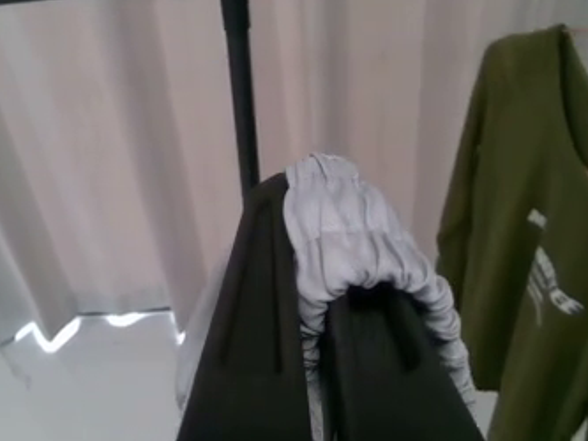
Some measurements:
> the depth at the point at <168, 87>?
128 centimetres
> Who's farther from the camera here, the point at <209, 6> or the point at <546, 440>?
the point at <209, 6>
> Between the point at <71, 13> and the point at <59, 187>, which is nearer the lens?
the point at <71, 13>
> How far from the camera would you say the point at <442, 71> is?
126 centimetres
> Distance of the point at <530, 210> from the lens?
66 centimetres
